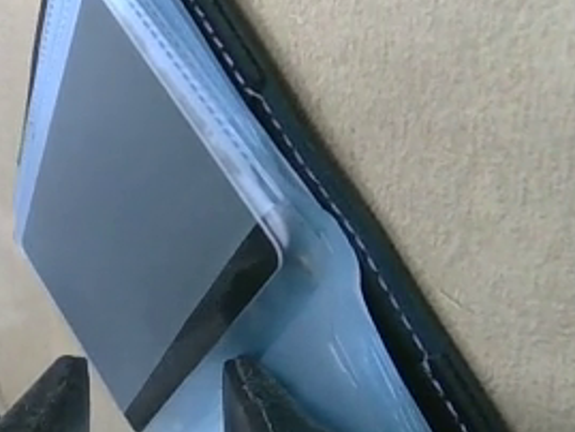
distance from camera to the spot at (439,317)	10.8 cm
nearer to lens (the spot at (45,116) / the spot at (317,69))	The spot at (317,69)
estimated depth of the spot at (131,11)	12.9 cm
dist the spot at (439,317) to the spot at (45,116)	9.1 cm
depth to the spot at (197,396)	15.7 cm
